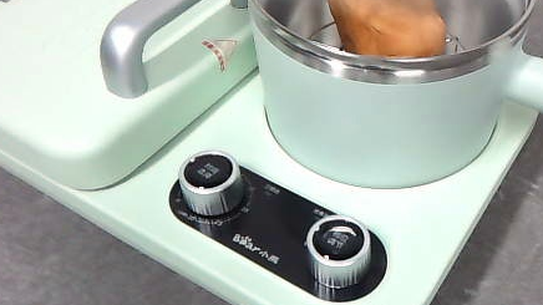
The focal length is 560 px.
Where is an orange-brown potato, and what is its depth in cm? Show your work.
Pixel: (386, 16)
Endpoints: (330, 8), (435, 8)
Size in pixels = 435 − 330 = 105 px
Physical size ≈ 6.2 cm
Distance from the camera = focal length × physical size / size in pixels = 560 × 6.2 / 105 = 33.1 cm
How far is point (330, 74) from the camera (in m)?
0.28
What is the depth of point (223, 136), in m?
0.36
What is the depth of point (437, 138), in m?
0.31
